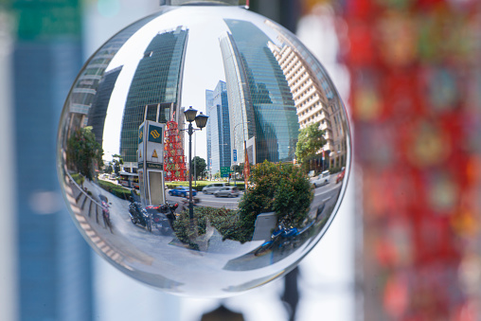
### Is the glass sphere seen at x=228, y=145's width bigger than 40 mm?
yes

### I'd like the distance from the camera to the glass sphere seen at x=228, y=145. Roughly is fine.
175 mm

